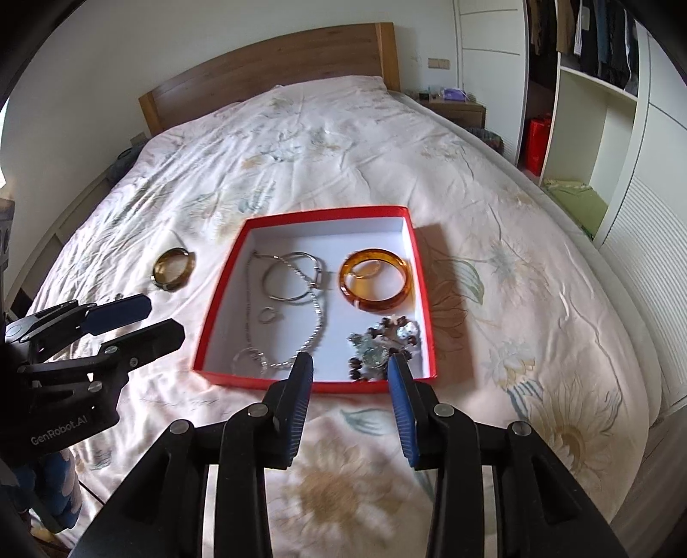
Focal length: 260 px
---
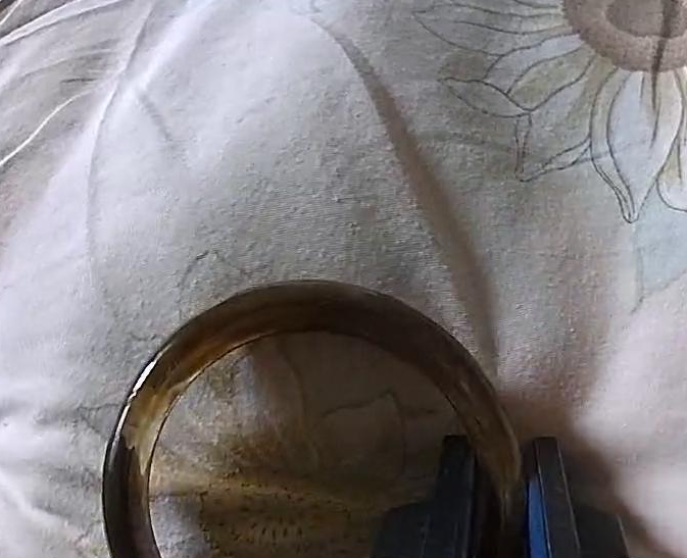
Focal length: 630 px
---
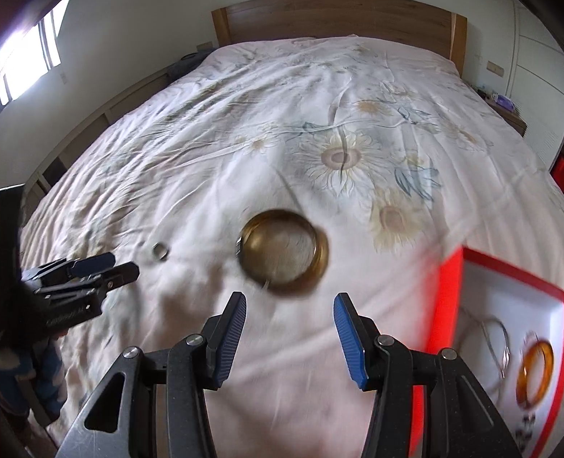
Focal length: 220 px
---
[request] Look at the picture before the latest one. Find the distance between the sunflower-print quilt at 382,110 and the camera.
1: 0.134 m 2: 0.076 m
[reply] 1: 0.134 m
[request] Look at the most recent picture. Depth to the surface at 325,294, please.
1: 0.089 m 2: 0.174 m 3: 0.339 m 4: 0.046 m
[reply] 2: 0.174 m
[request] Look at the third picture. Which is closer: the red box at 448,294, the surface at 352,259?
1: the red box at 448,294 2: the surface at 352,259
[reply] 1: the red box at 448,294
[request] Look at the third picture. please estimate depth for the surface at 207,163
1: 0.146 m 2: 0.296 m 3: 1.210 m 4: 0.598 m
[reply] 2: 0.296 m
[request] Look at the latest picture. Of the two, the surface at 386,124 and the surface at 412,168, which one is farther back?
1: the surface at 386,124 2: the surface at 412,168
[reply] 1: the surface at 386,124
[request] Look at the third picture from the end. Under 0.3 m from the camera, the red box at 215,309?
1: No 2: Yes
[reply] 2: Yes
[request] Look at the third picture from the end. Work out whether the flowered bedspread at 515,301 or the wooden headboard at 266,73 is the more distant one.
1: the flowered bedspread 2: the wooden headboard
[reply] 2: the wooden headboard
